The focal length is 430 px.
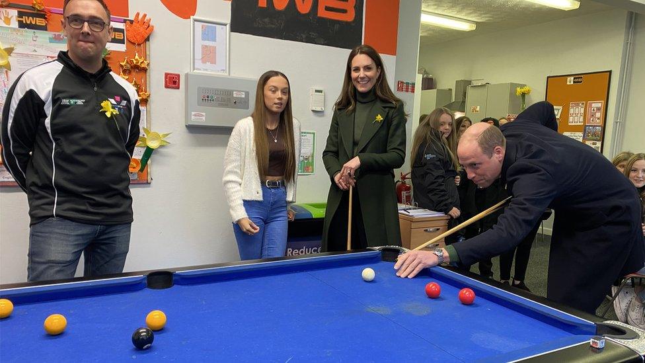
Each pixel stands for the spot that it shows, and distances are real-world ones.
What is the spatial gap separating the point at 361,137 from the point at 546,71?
5.15 m

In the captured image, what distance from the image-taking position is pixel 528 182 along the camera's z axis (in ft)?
5.09

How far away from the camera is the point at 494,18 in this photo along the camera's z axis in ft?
20.7

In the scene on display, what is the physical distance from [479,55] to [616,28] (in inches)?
84.5

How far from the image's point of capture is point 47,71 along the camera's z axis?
171 centimetres

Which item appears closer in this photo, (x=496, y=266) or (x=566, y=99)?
(x=496, y=266)

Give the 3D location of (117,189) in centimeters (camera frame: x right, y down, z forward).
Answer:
(-86, 3, 183)

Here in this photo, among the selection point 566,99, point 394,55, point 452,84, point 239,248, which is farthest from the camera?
point 452,84

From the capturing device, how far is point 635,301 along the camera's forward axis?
106 inches

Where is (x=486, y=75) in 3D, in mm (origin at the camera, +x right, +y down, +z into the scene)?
(2736, -1780, 7273)

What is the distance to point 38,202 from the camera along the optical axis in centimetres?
169

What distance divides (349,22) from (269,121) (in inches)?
56.4

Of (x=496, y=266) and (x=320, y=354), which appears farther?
(x=496, y=266)

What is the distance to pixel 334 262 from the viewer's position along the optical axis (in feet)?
5.69

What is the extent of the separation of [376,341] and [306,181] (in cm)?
240

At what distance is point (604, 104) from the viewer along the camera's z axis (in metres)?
5.62

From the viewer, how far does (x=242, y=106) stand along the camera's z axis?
304 cm

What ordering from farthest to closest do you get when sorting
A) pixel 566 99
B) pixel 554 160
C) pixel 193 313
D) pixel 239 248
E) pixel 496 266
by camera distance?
pixel 566 99 > pixel 496 266 > pixel 239 248 > pixel 554 160 > pixel 193 313

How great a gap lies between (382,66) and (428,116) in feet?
4.56

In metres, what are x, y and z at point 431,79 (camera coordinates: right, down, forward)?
(2.04, -1.91, 8.14)

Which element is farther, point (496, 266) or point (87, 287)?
point (496, 266)

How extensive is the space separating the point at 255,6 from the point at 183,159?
119 cm

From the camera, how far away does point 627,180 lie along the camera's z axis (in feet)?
5.95
